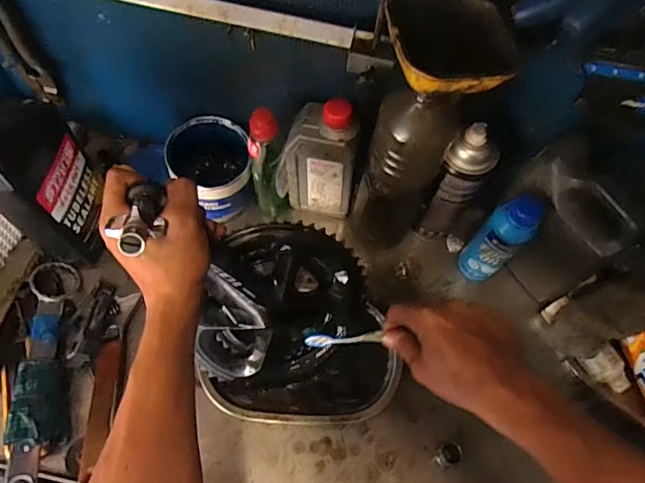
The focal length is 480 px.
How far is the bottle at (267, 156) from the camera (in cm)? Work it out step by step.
Edges: (258, 106), (273, 220)
True span: about 14.0 cm
Apparent span = sqrt((273 - 258)^2 + (220 - 106)^2) = 115 px
Distance from the camera = focal length * true span / apparent span = 480 * 14.0 / 115 = 58.4 cm
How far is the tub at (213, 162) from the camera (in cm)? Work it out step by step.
Edges: (210, 115), (210, 219)
True span: about 13.3 cm
Apparent span = 219 - 115 = 104 px
Distance from the camera = focal length * true span / apparent span = 480 * 13.3 / 104 = 61.4 cm
